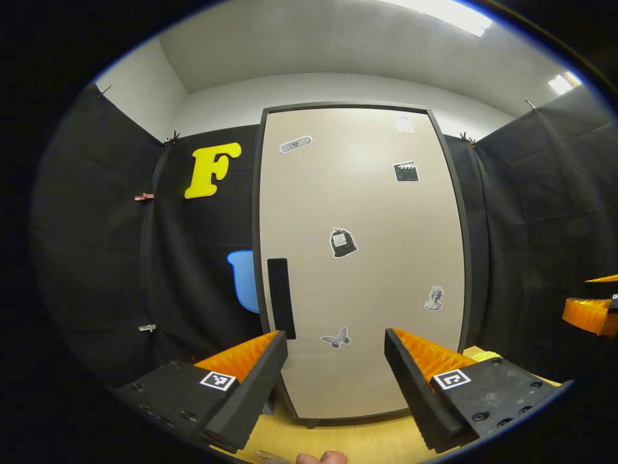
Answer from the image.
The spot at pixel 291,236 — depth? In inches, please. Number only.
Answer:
13.5
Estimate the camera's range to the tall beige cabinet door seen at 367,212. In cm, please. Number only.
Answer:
33.7
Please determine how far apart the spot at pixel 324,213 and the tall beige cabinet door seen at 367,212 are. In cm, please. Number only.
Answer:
7.3
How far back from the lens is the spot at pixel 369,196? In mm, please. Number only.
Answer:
341
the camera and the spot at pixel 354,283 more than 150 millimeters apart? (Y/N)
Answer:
Y.
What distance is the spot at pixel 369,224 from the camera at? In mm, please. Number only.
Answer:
333
